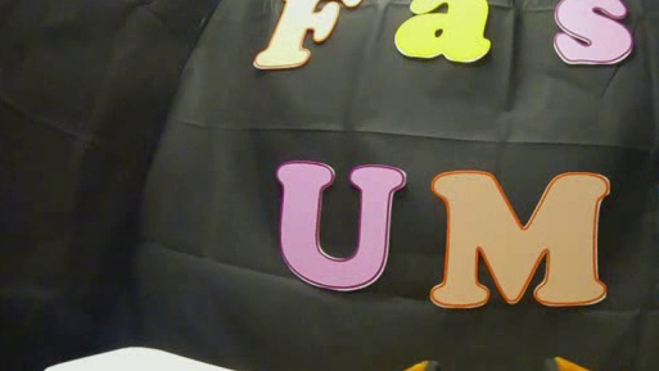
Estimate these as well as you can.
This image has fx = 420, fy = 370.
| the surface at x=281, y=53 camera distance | 101.9 cm |
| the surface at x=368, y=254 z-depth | 81.1 cm |
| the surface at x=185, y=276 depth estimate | 98.0 cm |
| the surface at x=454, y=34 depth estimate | 83.2 cm |
